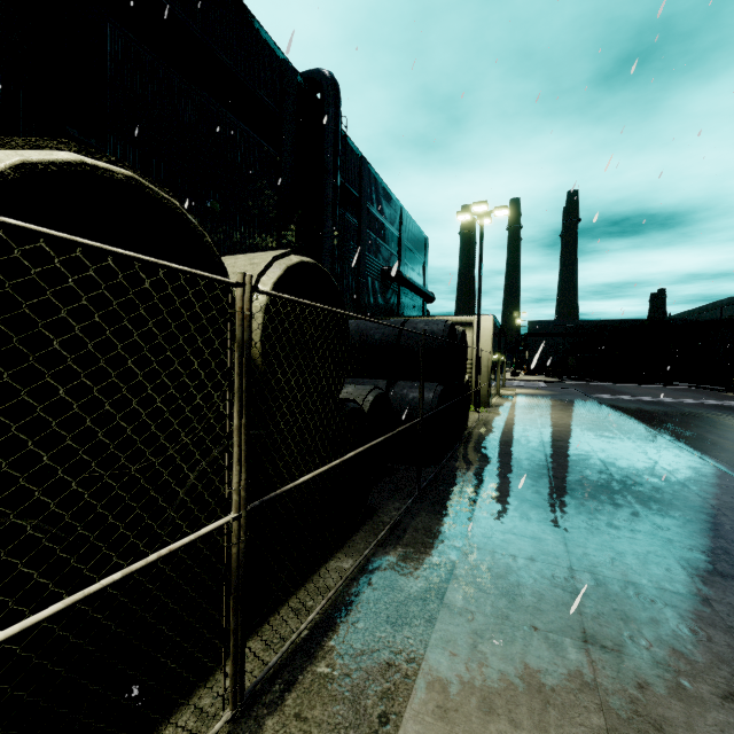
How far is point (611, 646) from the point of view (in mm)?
3146

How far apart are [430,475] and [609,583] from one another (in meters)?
4.26

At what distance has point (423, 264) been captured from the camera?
37.6 m

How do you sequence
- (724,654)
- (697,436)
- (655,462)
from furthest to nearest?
(697,436)
(655,462)
(724,654)

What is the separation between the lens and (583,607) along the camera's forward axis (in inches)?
143

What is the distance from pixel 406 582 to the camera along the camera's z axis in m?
4.25

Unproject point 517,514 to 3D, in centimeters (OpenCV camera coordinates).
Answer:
(239, 234, 582)

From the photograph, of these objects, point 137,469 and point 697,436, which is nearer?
point 137,469

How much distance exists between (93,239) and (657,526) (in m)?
7.86

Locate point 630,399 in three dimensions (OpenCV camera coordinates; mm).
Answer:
(20361, 2529, 28391)

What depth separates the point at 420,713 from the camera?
2.50 m

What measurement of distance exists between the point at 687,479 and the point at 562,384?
41615mm

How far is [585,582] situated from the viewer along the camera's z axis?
13.3 feet

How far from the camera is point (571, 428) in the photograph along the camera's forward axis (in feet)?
44.8

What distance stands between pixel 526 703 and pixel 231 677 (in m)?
2.09

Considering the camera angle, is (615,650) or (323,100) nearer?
(615,650)

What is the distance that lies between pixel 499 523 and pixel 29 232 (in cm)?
595

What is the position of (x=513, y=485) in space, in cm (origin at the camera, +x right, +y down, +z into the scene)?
(285, 232, 716)

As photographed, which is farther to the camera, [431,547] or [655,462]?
[655,462]

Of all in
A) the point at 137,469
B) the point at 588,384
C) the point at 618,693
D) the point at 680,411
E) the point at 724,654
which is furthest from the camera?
the point at 588,384

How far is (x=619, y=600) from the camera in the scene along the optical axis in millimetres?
3764

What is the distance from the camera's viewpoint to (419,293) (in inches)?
1292

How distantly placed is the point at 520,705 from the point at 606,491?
5.60 m
